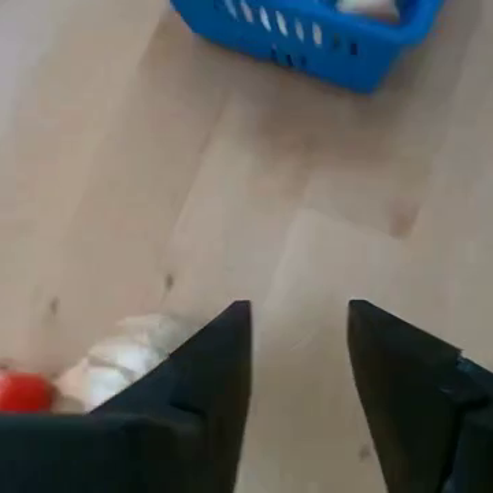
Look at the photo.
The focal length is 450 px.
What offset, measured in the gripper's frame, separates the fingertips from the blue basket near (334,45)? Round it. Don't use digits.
Right: two centimetres, up: seven centimetres, forward: eight centimetres
